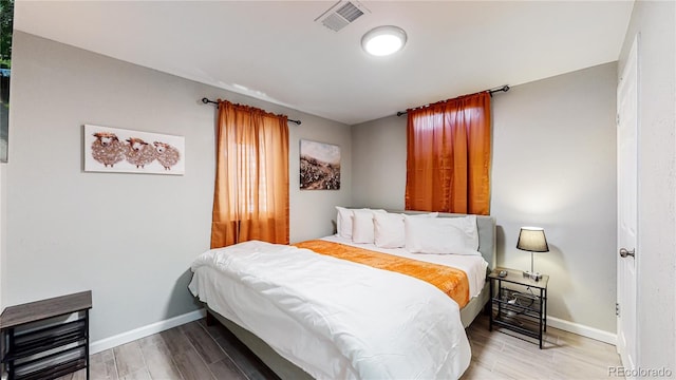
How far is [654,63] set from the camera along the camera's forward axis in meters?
1.13

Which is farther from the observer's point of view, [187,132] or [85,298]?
[187,132]

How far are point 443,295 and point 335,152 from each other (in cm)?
284

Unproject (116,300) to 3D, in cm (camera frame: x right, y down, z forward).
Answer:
(-192, 96, 220)

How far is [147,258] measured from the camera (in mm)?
2357

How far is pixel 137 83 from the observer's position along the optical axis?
90.6 inches

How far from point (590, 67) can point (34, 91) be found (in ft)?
15.0

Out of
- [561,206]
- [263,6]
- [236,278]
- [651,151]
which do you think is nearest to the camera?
[651,151]

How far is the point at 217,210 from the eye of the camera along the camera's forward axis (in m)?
2.76

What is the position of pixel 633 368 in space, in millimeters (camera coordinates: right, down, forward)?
(1787, 1083, 1532)

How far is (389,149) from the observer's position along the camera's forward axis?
12.6 feet

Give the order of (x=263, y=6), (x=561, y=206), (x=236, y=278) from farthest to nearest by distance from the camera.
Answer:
1. (x=561, y=206)
2. (x=236, y=278)
3. (x=263, y=6)

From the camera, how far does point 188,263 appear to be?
8.53 feet

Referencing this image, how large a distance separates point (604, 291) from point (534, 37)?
7.47 ft

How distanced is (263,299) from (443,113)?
2.91 m

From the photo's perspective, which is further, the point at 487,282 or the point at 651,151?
the point at 487,282

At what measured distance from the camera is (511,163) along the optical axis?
276 cm

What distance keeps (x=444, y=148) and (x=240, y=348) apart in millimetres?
3045

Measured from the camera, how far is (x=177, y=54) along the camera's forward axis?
2127mm

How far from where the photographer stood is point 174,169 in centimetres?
249

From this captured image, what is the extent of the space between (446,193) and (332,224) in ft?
5.84

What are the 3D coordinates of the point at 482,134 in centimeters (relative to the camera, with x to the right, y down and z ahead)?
(164, -63, 288)

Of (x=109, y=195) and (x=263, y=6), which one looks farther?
(x=109, y=195)
